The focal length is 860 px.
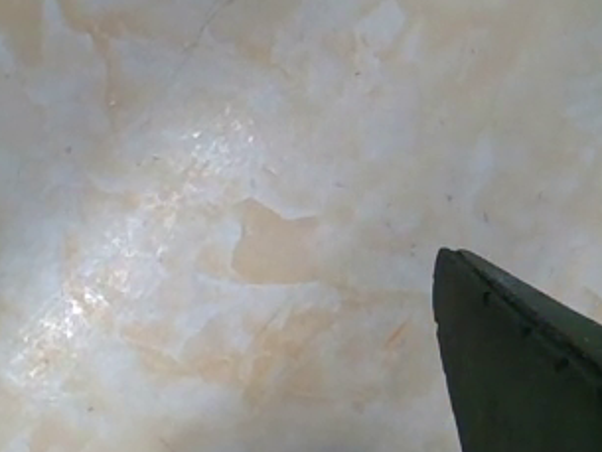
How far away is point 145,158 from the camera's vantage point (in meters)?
0.256

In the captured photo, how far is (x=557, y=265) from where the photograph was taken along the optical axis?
339mm

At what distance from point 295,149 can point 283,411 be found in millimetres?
101

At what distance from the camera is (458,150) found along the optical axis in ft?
0.985

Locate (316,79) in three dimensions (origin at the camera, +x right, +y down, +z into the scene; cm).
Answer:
(0.4, -4.6, 26.8)

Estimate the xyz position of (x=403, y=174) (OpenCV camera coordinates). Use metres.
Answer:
(0.033, -0.018, 0.295)

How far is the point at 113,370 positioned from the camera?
0.282 metres

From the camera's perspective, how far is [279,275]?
29.2 cm

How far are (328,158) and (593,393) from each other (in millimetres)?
190

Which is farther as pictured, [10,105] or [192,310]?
[192,310]

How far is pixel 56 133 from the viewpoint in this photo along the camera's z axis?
24.2cm

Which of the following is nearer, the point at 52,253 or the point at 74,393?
the point at 52,253

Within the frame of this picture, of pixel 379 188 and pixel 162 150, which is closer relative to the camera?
pixel 162 150

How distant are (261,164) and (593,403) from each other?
185 mm

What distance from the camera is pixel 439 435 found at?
35.1 cm

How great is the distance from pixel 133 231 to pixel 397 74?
9.9cm

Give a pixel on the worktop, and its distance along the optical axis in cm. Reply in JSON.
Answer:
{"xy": [164, 44], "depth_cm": 24.4}

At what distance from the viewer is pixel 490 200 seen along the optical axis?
12.36 inches
